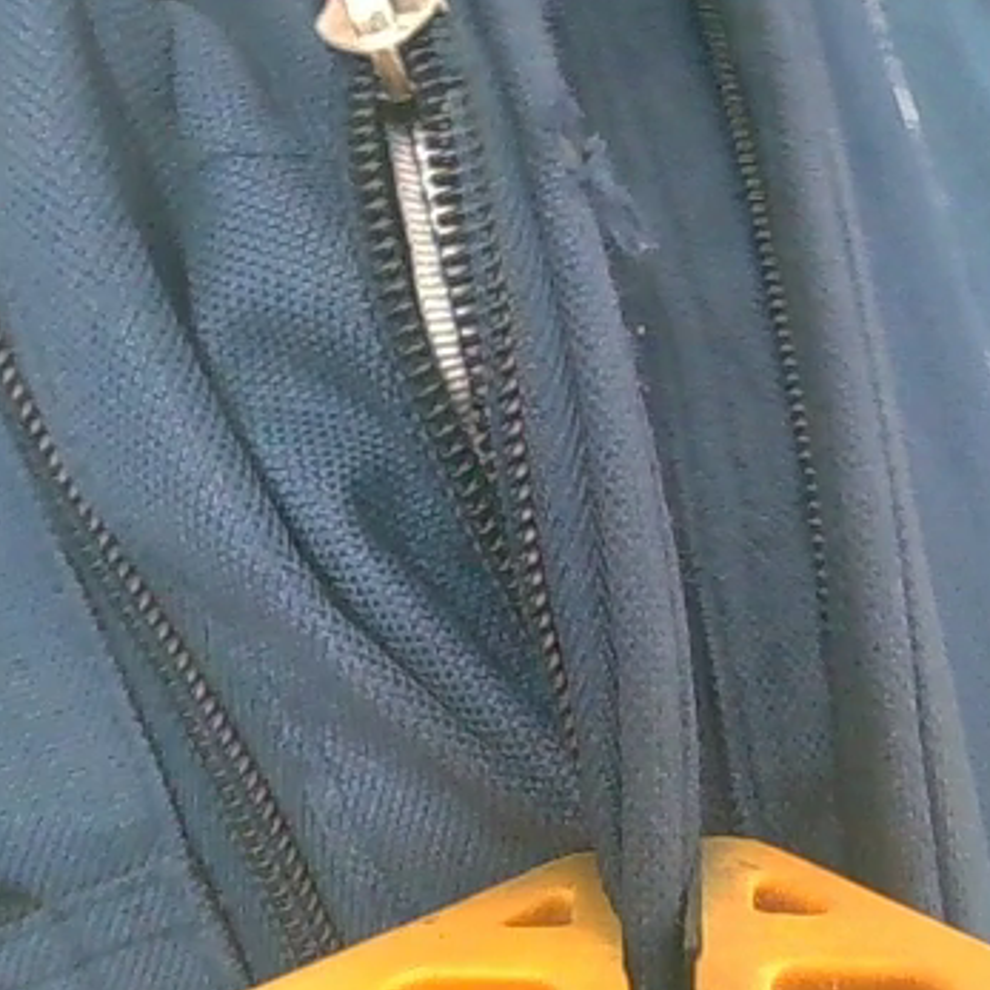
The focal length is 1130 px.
Do you need to move left to be aligned with the bag located at [126, 392]? Answer: Yes
am i left of the zip located at [417, 149] Answer: No
